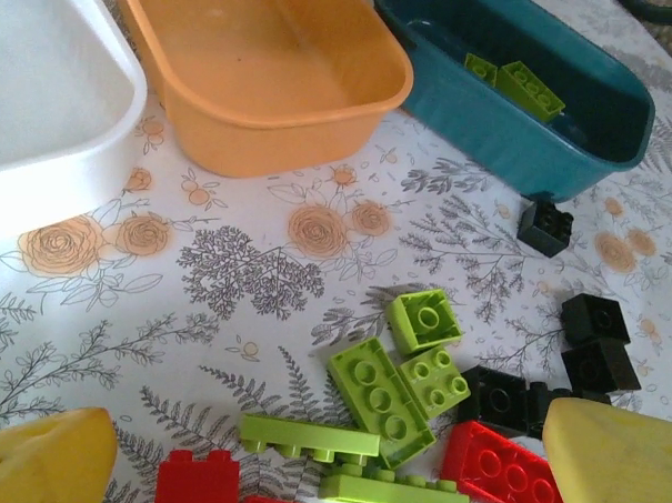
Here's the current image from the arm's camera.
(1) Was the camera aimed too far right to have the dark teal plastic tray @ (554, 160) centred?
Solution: No.
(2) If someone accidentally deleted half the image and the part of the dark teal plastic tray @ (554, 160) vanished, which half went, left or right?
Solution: Right.
